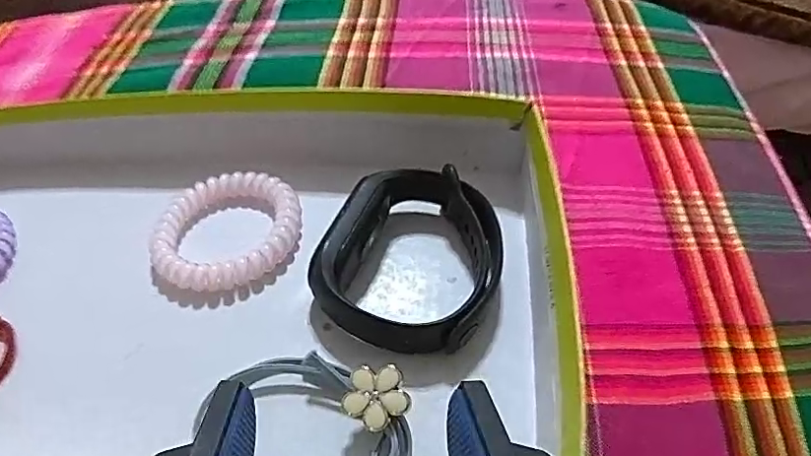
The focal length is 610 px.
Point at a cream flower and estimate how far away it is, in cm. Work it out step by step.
Location: (375, 397)
Opposite edges: (354, 416), (399, 371)
Apparent size = √((399 − 354)² + (416 − 371)²) = 64 px
Physical size ≈ 1.6 cm
Depth = focal length × physical size / apparent size = 610 × 1.6 / 64 = 15.2 cm
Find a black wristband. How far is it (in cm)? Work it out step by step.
Location: (342, 250)
Opposite edges: (340, 210), (489, 306)
Apparent size = √((489 − 340)² + (306 − 210)²) = 177 px
Physical size ≈ 5.4 cm
Depth = focal length × physical size / apparent size = 610 × 5.4 / 177 = 18.6 cm
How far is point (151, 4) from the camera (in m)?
0.359
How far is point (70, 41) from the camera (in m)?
0.342
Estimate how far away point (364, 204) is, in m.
0.189
